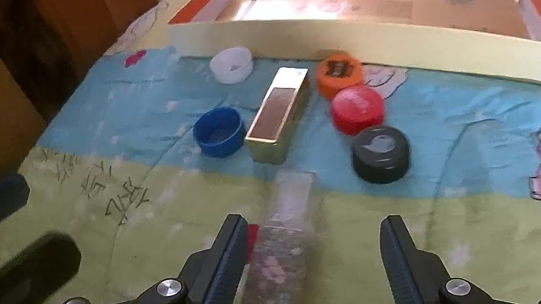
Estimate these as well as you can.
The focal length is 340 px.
Q: Which direction, left or right, would a camera pan that heads toward the shallow cardboard tray at [367, 44]? Return JSON.
A: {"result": "right"}
Q: A bar sliding in from the right side of the image would reach which one last, the black cap at [380, 154] or the blue bottle cap at [218, 132]? Return JSON.
A: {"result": "the blue bottle cap"}
Q: Which would survive longer if the image were gradually cropped from the left: the white cap at [231, 64] or the red cap at [357, 108]? Return JSON.
A: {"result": "the red cap"}
Q: Suppose the picture is spun 180°: on which side of the white cap at [231, 64] does the red cap at [357, 108] land, right or left? Return JSON.
A: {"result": "left"}
Q: If the orange cap at [340, 74] were stacked directly on top of the blue bottle cap at [218, 132], which way would the orange cap at [340, 74] have to shift sideways in the image: right or left? Return JSON.
A: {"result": "left"}
